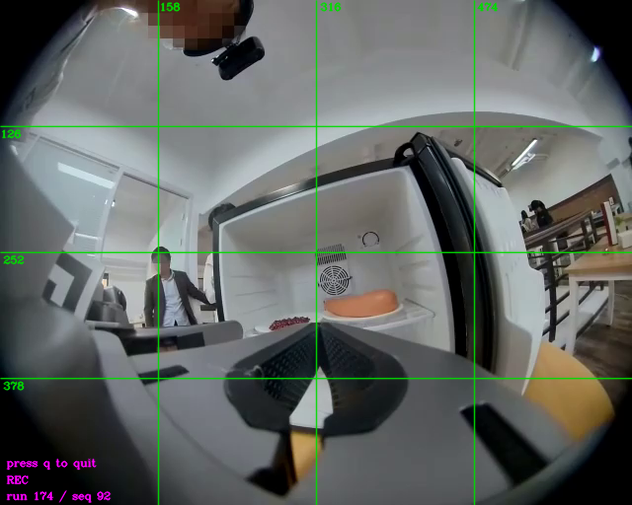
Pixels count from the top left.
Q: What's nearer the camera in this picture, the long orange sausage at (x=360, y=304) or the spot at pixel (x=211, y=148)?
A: the long orange sausage at (x=360, y=304)
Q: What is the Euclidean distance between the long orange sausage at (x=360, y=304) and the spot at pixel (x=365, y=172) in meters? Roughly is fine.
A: about 0.22m
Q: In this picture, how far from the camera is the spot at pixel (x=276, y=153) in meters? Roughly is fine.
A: about 1.27m
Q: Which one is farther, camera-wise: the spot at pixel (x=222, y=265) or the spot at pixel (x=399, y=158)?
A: the spot at pixel (x=222, y=265)
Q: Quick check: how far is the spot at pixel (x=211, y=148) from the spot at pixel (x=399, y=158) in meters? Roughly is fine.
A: about 2.95m
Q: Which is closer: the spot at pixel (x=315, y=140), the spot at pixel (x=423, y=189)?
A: the spot at pixel (x=423, y=189)
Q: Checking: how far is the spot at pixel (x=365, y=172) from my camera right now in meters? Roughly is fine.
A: about 0.21m
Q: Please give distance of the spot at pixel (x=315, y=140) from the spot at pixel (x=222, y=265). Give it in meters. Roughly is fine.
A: about 1.31m
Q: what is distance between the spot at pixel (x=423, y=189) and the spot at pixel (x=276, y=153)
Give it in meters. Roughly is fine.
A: about 1.51m
